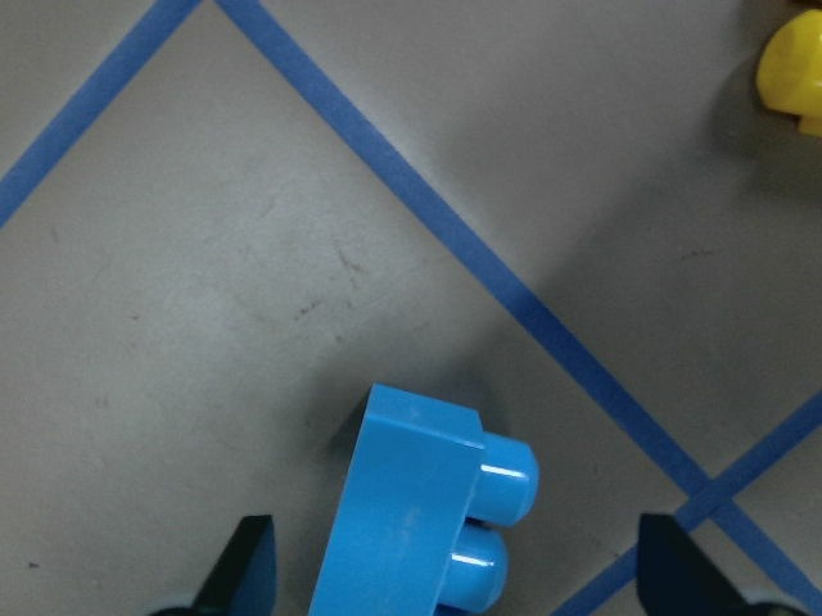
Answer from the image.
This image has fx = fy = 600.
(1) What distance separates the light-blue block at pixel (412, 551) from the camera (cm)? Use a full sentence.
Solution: Measured from the camera, the light-blue block at pixel (412, 551) is 18.2 centimeters away.
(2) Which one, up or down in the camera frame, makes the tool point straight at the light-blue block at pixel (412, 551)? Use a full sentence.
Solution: In the camera picture, the vertical way to aim at the light-blue block at pixel (412, 551) is down.
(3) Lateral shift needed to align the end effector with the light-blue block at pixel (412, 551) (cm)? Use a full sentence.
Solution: The TCP must translate sideways to align with the light-blue block at pixel (412, 551), by 1.3 centimeters to the left.
